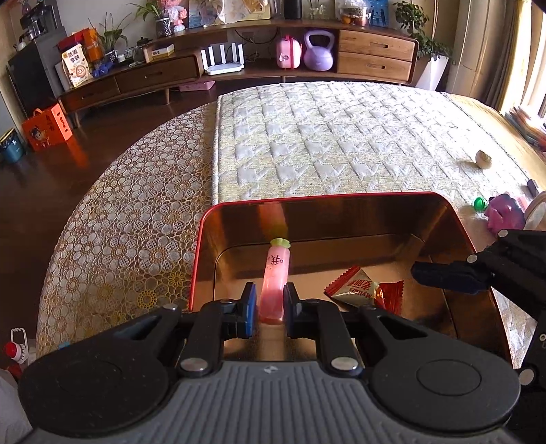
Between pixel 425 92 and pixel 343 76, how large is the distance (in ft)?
3.595

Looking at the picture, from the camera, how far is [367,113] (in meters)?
0.368

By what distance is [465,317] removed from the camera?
0.139 metres

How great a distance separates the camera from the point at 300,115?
356 mm

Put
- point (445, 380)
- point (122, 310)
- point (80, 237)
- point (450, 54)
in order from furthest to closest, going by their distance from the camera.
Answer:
point (450, 54) → point (80, 237) → point (122, 310) → point (445, 380)

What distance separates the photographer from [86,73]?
1291 mm

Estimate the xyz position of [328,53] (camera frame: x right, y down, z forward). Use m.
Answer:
(0.335, -1.007, 1.270)

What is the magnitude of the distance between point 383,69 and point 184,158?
5.039 ft

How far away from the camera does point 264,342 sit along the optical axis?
6.52 inches

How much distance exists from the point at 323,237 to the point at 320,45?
153.8cm

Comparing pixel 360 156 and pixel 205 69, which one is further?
pixel 205 69

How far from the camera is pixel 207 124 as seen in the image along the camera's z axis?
0.365 meters

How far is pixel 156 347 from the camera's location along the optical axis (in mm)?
63

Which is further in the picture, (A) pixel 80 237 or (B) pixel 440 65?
(B) pixel 440 65

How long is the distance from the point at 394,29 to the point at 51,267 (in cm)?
206.8

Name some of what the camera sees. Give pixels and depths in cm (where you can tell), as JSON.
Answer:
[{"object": "lace cover", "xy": [135, 222]}, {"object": "green cap", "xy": [280, 243], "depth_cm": 17.8}, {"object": "purple toy", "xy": [506, 213]}, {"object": "red-rimmed copper tin", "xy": [200, 246], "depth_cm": 14.7}, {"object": "low wooden cabinet", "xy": [238, 64], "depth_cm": 142.5}]

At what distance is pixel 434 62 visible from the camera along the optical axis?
46.50 inches

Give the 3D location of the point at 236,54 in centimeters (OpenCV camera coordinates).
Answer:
(-23.2, -108.6, 139.7)
